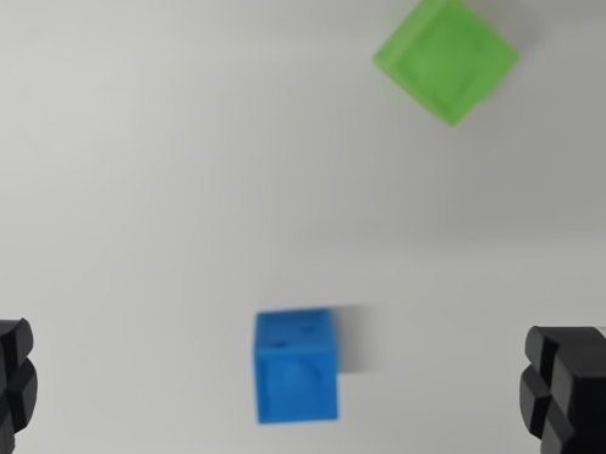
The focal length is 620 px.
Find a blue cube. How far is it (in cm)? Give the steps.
Pixel: (295, 339)
Opposite edges: (293, 310), (298, 420)
Apparent span = √((298 − 293)² + (420 − 310)²) = 110 px
Physical span ≈ 7.4 cm
Depth = focal length × physical span / apparent span = 620 × 7.4 / 110 = 41.7 cm
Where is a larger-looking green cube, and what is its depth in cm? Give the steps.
Pixel: (446, 57)
Opposite edges: (404, 19), (486, 93)
Apparent span = √((486 − 404)² + (93 − 19)²) = 110 px
Physical span ≈ 6.8 cm
Depth = focal length × physical span / apparent span = 620 × 6.8 / 110 = 38.3 cm
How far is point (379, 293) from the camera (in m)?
0.44
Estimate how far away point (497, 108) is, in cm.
40.9
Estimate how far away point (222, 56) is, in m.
0.40
